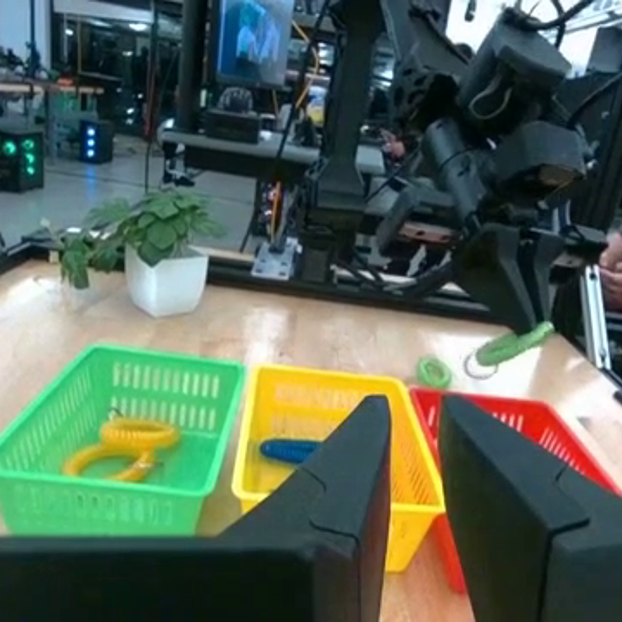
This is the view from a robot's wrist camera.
If one arm comes in from the left edge of the photo and another from the right, which arm is farther from the orange-yellow spring keychain at <133, 437>, right or left?
Answer: Right
Split the photo with one vertical cut so the orange-yellow spring keychain at <133, 437> and the blue keychain at <284, 450> land in different parts: is the orange-yellow spring keychain at <133, 437> in the left or right part?
Answer: Left
